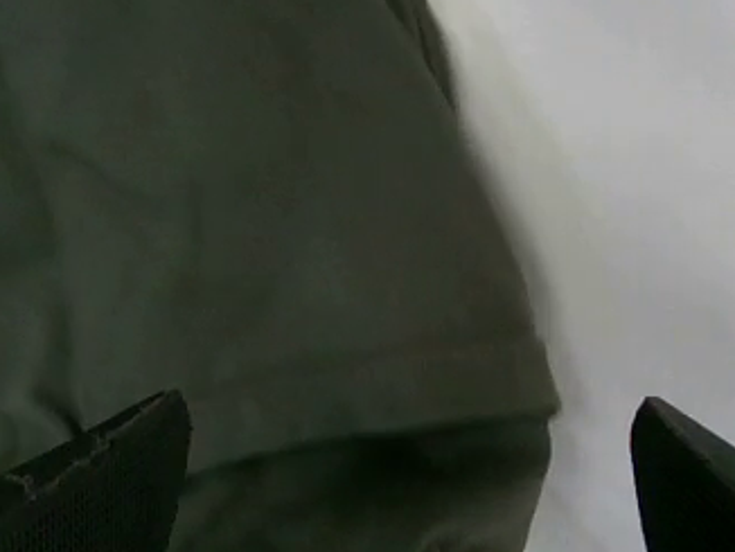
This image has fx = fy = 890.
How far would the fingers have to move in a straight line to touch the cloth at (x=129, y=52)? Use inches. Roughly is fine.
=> It measures 5 inches.
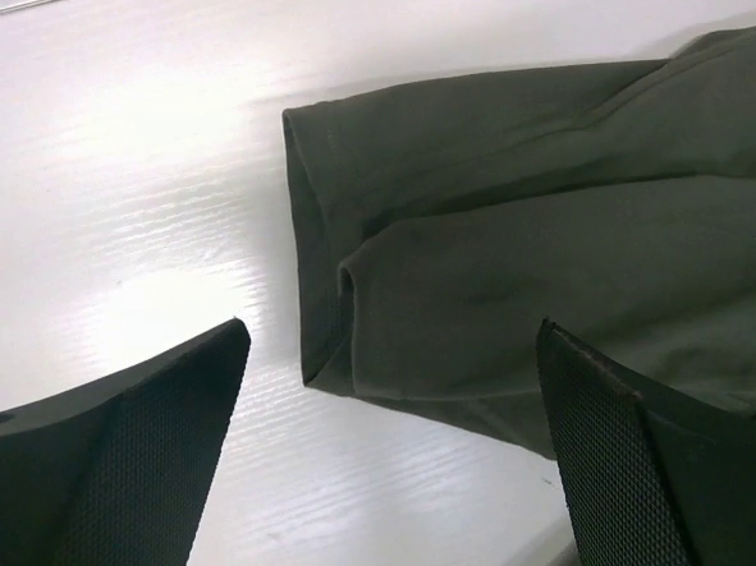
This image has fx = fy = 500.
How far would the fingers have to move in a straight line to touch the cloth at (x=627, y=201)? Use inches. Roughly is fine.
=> It measures 6 inches.
